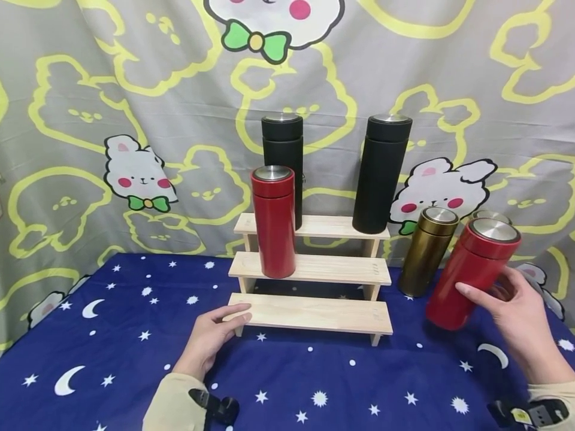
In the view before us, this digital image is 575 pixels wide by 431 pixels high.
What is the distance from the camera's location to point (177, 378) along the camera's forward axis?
1.255ft

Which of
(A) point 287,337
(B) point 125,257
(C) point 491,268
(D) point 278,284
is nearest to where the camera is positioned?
(C) point 491,268

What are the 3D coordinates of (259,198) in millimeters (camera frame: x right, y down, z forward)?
(-42, -28, 417)

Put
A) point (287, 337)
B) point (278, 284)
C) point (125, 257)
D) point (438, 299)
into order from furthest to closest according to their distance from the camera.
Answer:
1. point (125, 257)
2. point (278, 284)
3. point (287, 337)
4. point (438, 299)

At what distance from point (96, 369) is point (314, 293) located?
418 millimetres

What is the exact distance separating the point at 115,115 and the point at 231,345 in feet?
1.688

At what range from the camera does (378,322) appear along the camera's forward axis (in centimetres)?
48.5

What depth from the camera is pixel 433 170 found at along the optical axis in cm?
51.8

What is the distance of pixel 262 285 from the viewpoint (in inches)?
24.80

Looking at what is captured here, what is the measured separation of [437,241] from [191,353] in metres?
0.464

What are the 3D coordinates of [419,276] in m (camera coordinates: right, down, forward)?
(0.275, 0.142, 0.576)

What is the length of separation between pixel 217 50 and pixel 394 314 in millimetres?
607

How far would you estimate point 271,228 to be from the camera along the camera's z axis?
17.63 inches

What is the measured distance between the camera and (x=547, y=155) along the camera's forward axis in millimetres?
479

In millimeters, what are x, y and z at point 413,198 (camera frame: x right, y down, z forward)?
(255, -37, 557)

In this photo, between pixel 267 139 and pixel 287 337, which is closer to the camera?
pixel 267 139

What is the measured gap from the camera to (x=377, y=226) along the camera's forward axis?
0.522 meters

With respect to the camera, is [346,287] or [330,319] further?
[346,287]

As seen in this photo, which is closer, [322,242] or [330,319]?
[330,319]

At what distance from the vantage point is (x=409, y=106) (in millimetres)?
447

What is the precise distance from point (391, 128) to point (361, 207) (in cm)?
16.1

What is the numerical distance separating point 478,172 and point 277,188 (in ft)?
1.294

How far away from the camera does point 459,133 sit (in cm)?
48.0
